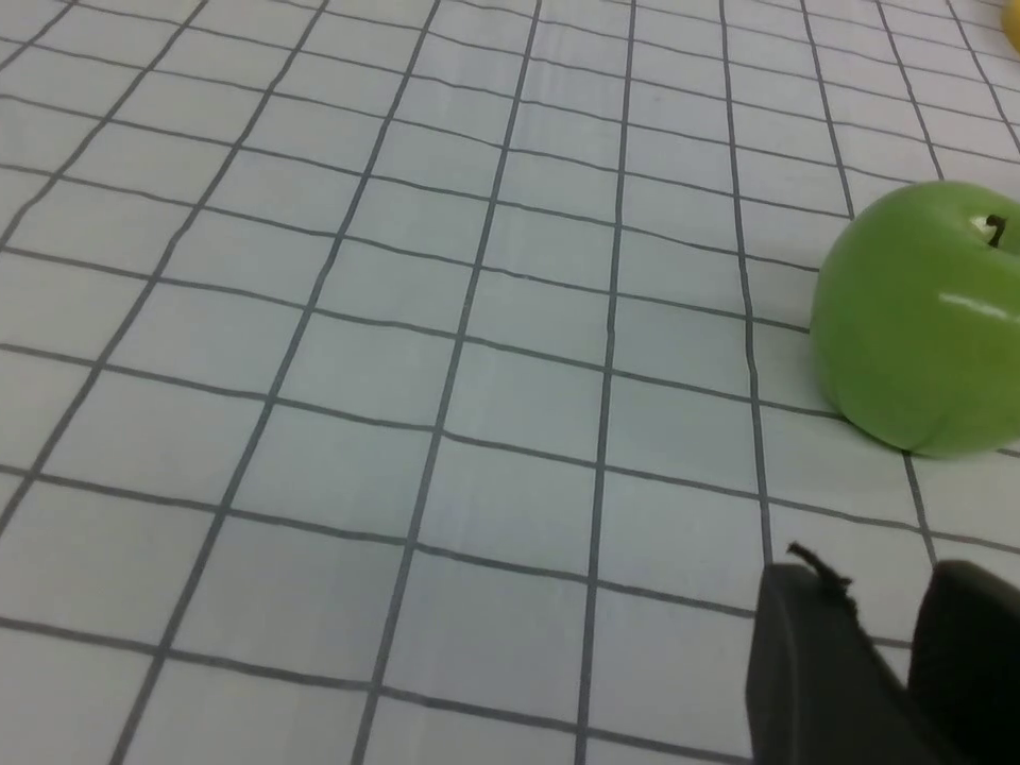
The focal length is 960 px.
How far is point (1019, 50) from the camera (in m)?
0.542
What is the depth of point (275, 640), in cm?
21.7
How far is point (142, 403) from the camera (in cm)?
25.7
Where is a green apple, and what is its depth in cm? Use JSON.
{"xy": [959, 317], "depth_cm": 25.8}
